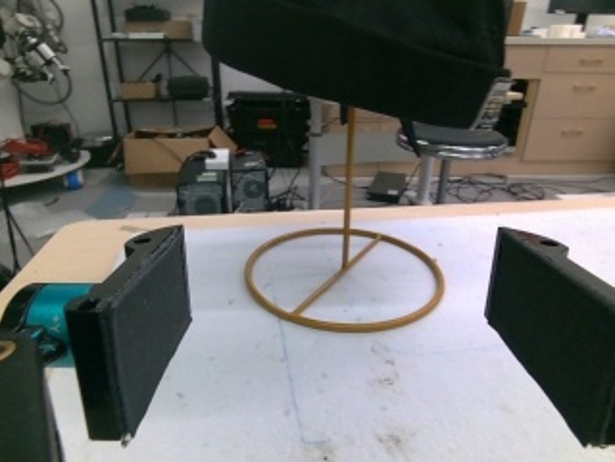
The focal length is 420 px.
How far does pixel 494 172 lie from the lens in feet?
9.380

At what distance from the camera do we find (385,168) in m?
2.766

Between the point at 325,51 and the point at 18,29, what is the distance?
289.8 centimetres

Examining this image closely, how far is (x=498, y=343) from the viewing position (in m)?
0.269

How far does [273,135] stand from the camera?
9.206ft

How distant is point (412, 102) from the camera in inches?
8.10

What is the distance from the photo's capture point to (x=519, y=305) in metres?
0.092

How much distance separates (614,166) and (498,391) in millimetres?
3340

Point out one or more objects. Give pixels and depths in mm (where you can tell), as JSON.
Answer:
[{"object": "ring", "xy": [344, 282]}, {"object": "cap", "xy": [356, 49], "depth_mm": 184}]

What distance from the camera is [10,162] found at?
89.29 inches

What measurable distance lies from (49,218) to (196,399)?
2254 mm

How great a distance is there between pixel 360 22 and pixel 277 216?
0.287 m

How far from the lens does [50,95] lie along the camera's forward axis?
2.849m

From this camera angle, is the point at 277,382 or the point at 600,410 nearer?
the point at 600,410

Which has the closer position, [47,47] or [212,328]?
[212,328]

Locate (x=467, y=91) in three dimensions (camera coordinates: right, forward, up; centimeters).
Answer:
(8.4, 22.1, 7.3)

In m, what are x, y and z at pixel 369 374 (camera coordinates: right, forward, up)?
(0.036, 0.242, -0.083)

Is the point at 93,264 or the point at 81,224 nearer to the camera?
the point at 93,264
